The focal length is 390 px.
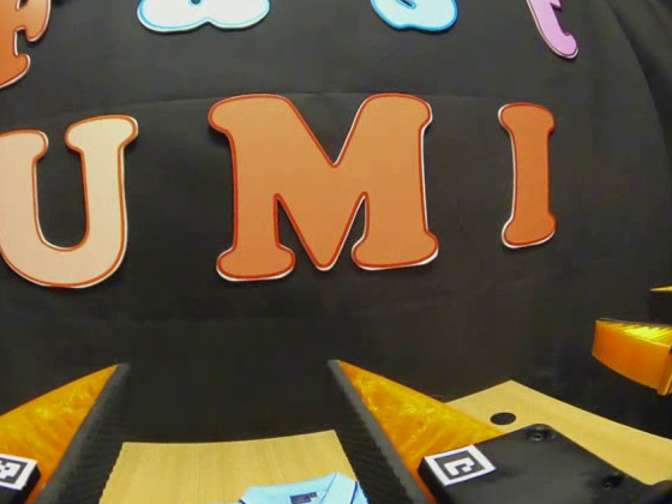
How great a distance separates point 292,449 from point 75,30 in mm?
930

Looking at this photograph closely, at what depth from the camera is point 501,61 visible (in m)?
0.655

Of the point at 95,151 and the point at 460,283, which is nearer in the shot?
the point at 95,151

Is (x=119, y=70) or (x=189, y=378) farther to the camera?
(x=189, y=378)

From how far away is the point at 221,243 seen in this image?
0.569 m

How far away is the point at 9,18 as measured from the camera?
383mm

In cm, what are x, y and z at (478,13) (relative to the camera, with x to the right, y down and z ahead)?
(35.1, -53.8, 63.3)

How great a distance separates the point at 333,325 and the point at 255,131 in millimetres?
385

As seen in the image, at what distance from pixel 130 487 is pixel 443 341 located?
0.603 metres

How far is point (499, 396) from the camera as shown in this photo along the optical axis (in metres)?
0.728

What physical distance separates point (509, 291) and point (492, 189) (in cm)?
22.7

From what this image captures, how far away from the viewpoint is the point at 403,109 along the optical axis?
1.973 ft

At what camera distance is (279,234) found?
590 millimetres

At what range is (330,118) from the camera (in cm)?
58.2

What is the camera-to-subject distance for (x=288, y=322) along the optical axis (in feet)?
2.055

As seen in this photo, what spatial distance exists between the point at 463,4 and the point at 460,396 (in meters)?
0.904

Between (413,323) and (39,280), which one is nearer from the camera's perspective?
(39,280)

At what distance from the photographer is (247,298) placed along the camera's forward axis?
597mm

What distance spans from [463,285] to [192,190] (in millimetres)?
501

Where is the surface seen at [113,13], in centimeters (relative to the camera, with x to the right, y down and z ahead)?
(-34.8, -46.1, 44.7)

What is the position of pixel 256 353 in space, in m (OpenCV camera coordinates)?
(-0.125, 0.196, 0.618)
